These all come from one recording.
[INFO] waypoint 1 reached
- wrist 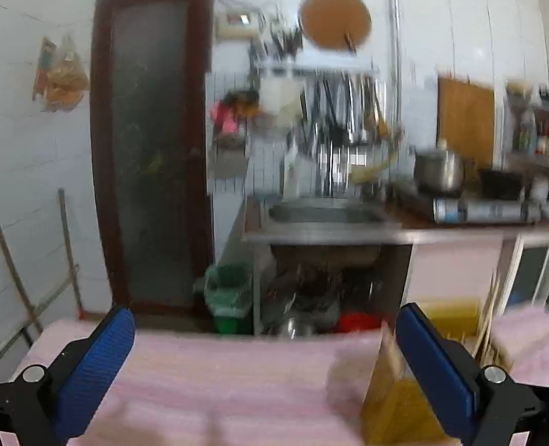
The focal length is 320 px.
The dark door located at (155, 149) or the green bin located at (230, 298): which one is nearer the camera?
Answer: The green bin
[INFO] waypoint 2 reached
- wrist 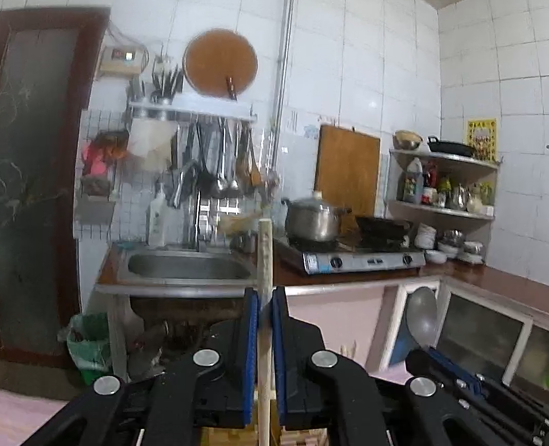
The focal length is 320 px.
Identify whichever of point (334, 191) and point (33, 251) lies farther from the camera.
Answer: Point (334, 191)
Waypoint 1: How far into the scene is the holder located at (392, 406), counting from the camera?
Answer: 0.27 meters
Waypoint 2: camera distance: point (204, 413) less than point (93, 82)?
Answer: Yes
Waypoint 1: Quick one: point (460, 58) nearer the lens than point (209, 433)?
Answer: No
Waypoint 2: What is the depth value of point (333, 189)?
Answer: 1.75 meters
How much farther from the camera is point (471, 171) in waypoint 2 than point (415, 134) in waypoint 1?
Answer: 0.25 meters
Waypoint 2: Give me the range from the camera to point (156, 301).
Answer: 0.99 meters
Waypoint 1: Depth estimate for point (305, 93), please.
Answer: 1.40 meters
